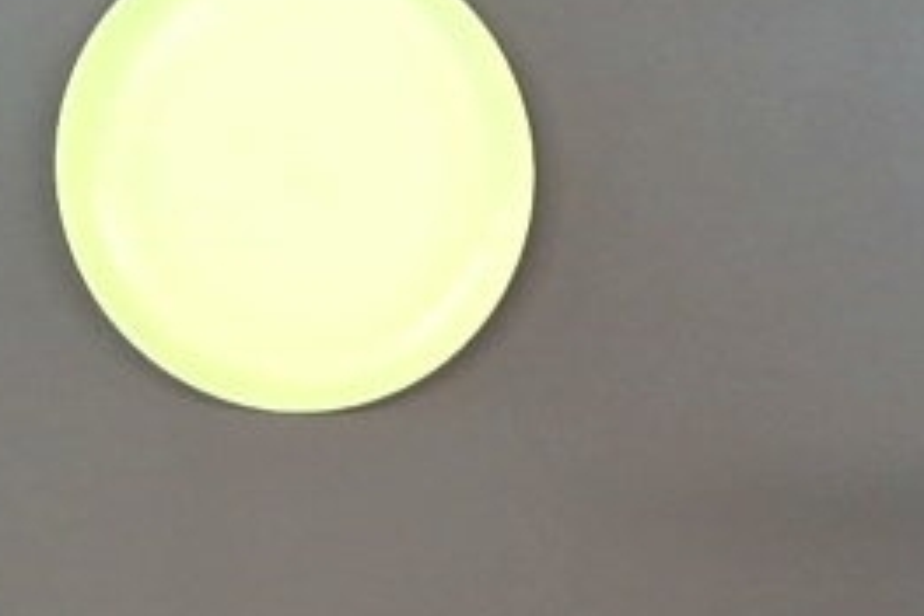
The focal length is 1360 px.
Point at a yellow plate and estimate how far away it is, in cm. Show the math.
Location: (292, 138)
Endpoints: (57, 169), (530, 169)
Size in the image = 530 - 57 = 473 px
Actual size ≈ 18.4 cm
Depth = focal length * actual size / size in the image = 1360 * 18.4 / 473 = 52.9 cm
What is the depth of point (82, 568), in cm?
58.0
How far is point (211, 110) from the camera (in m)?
0.53
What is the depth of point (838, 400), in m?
0.58
